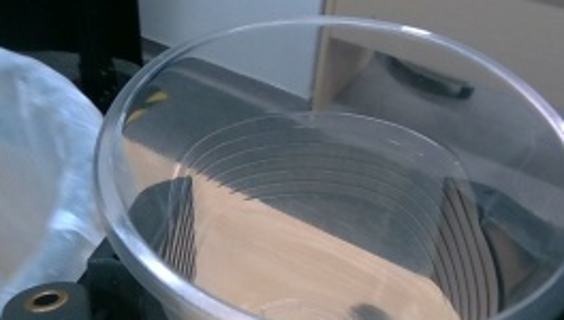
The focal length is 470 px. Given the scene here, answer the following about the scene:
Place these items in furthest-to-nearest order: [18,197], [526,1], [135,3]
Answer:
[135,3] > [526,1] > [18,197]

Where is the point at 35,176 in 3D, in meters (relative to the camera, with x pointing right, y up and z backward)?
(-0.133, -0.009, -0.247)

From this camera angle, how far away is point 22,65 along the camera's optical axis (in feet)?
0.688

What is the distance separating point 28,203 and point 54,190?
0.042m

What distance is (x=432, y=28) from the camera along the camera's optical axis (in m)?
1.369

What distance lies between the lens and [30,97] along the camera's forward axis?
205mm

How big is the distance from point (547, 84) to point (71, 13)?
5.003ft

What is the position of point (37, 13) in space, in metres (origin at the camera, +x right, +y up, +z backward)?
(-0.853, 0.509, -1.624)

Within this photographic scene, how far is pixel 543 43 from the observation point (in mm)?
1237

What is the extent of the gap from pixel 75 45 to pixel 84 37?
16.4 centimetres

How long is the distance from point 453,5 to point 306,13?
47.0 cm

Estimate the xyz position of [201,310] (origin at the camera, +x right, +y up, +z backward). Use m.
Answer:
(-0.010, -0.020, -0.059)

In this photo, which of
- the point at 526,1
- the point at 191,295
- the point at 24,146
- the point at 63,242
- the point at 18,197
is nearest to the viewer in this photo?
the point at 191,295

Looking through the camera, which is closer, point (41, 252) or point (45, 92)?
point (41, 252)

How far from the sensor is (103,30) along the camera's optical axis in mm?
1620

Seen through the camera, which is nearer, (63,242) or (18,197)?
(63,242)

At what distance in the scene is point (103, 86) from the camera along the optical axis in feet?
5.645

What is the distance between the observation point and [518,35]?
1.259m

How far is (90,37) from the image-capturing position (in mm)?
1593

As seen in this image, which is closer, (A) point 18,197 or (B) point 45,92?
(B) point 45,92

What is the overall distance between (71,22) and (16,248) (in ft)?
5.149

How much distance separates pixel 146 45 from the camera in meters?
2.019
